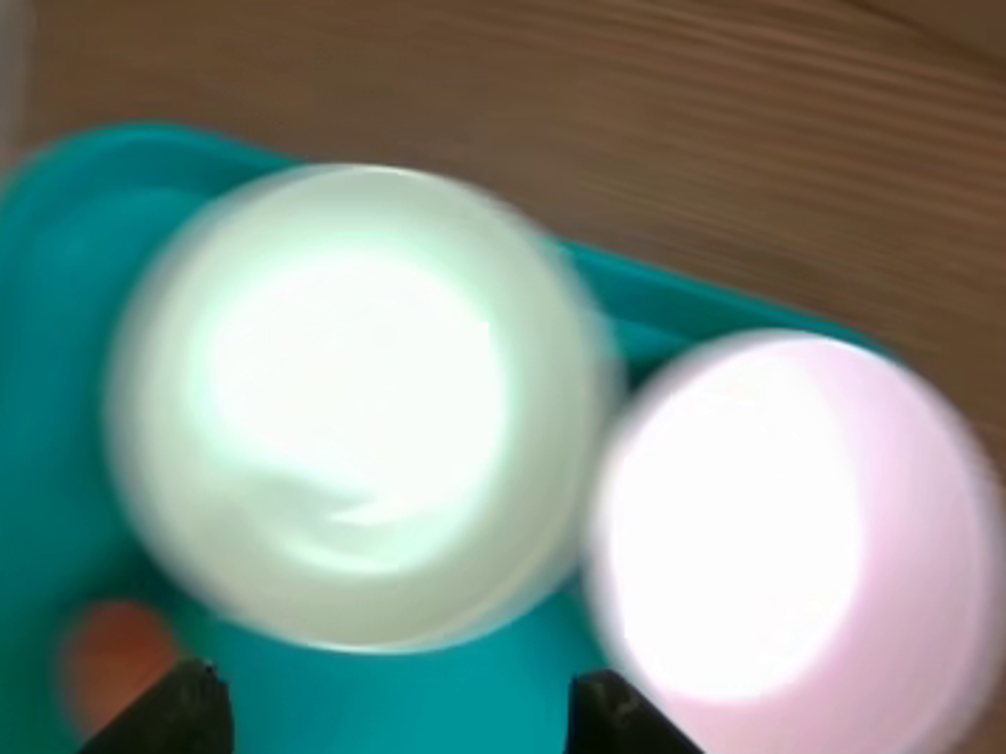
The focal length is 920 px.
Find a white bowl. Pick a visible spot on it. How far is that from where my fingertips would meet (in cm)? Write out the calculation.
Where the fingertips would meet: at (392, 705), depth ~ 9.5 cm
White bowl: at (363, 379), depth ~ 23.7 cm
Ahead = object depth - fingertip depth = 23.7 - 9.5 = 14.2 cm
Right of the fingertips ~ -0.9 cm
Down from the fingertips ~ -3.4 cm
Total distance = sqrt(ahead**2 + right**2 + down**2) = sqrt(14.2**2 + (-0.9)**2 + (-3.4)**2) = 14.6 cm
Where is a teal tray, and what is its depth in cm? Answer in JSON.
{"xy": [394, 746], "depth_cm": 26.1}
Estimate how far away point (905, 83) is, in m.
0.332
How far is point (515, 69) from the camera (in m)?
0.300
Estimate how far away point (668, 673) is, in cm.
26.4
